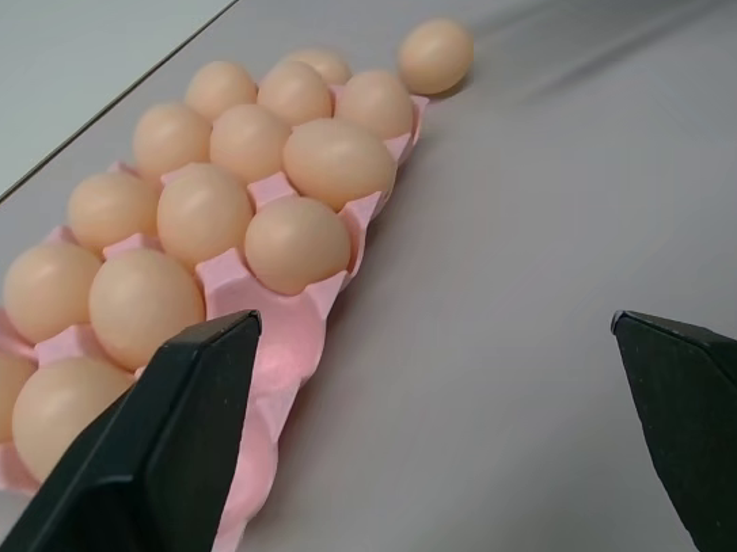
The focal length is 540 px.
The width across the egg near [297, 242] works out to 4 cm.
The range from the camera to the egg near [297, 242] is 19 cm.
